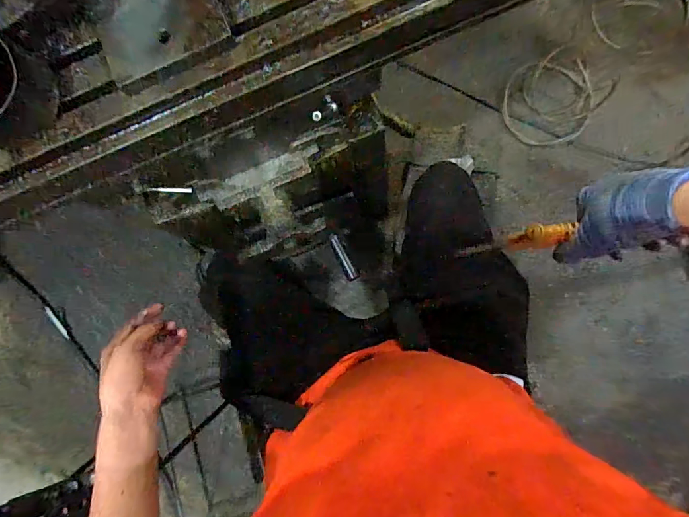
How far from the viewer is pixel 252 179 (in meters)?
0.567

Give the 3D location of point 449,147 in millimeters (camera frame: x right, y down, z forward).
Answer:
(298, -313, 1087)

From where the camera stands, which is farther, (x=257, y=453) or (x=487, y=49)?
(x=487, y=49)

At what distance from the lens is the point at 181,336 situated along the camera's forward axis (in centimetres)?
46.8

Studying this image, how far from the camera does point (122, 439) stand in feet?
1.219

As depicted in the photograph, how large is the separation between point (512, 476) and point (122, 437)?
35.1 cm

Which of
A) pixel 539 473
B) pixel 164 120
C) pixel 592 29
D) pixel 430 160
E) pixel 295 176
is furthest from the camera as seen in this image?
pixel 592 29

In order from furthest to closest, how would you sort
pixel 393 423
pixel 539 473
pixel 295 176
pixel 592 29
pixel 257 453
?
pixel 592 29
pixel 295 176
pixel 257 453
pixel 393 423
pixel 539 473

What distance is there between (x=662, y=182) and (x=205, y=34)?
435mm

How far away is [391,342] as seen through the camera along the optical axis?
504mm

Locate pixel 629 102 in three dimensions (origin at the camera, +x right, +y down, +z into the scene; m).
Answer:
(0.961, -0.527, 1.295)

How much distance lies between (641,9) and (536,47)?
0.314m

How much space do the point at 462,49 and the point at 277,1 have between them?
103.6cm

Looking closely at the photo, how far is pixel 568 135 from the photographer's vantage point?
1.220 metres

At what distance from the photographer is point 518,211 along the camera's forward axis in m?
1.223

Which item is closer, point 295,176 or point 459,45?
point 295,176

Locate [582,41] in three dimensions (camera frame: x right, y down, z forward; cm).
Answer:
(75.1, -68.4, 121.5)

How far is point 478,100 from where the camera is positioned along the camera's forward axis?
1.301m

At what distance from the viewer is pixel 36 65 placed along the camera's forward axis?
0.401m

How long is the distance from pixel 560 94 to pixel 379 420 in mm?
1282

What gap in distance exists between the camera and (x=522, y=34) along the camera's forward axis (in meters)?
1.188

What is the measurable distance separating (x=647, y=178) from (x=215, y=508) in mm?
528
